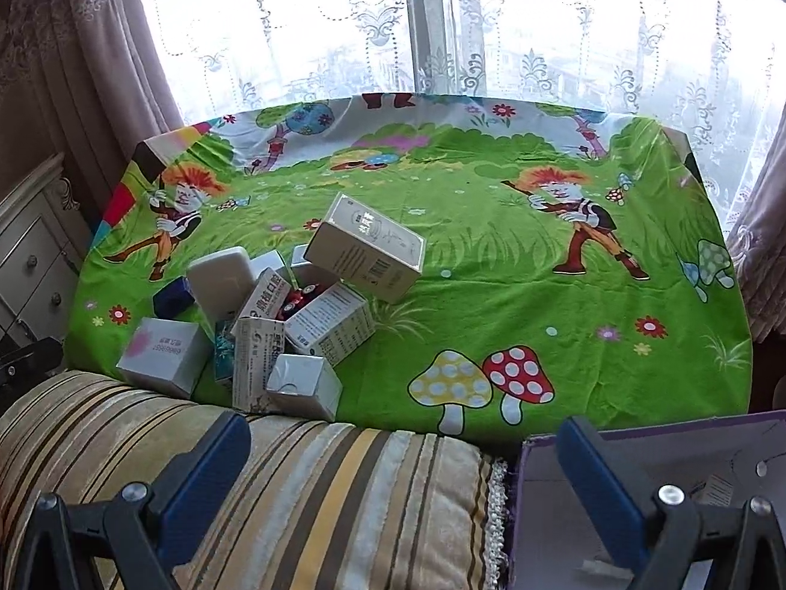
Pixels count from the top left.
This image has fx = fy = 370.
**Question:** how wide is the squarer white box @ x=333, y=324, more than 0.039 m?
(a) No (b) Yes
**Answer:** b

**Question:** quick check: the striped cushion or the squarer white box @ x=333, y=324 closer to cam?
(a) the striped cushion (b) the squarer white box
**Answer:** a

